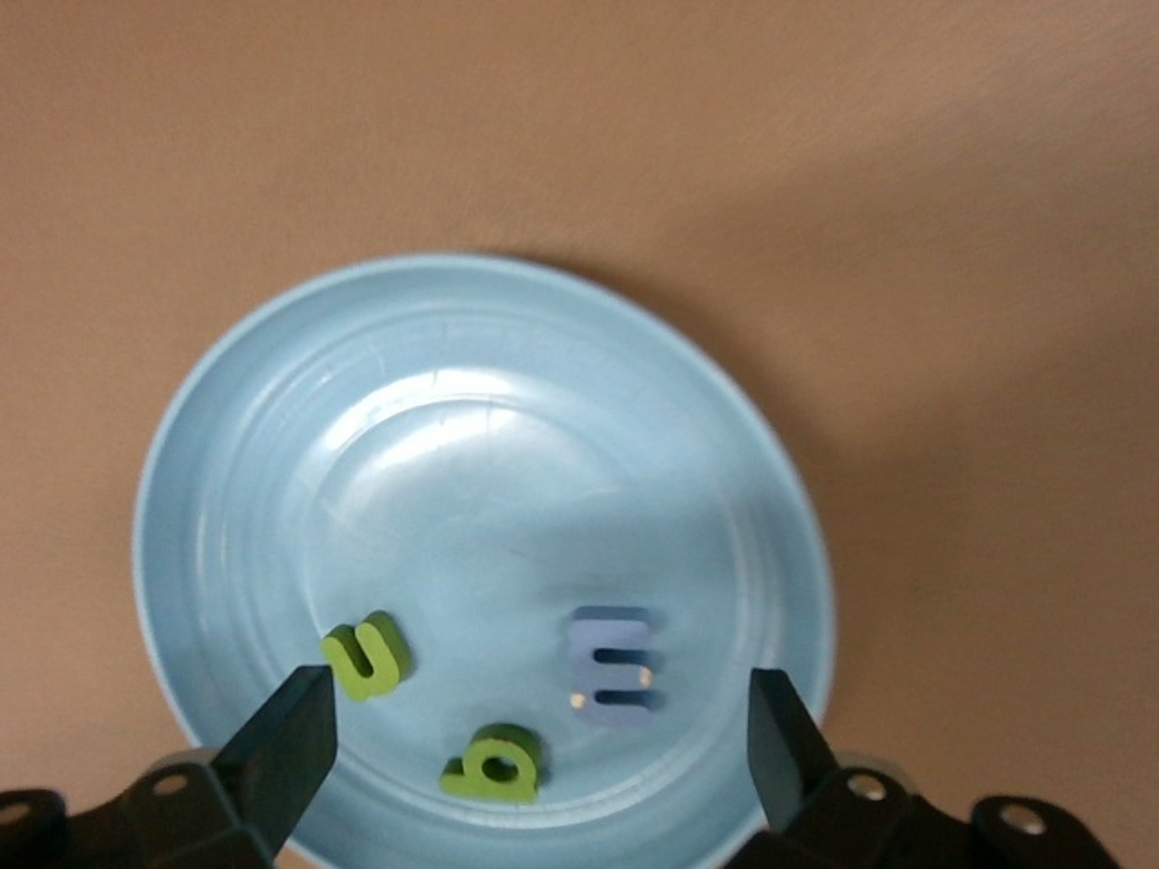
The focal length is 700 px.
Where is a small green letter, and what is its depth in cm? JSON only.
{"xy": [497, 768], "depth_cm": 22.5}
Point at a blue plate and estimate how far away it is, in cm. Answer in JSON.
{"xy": [473, 448], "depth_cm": 20.5}
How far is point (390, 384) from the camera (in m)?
0.204
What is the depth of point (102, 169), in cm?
21.0
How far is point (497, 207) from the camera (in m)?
0.194
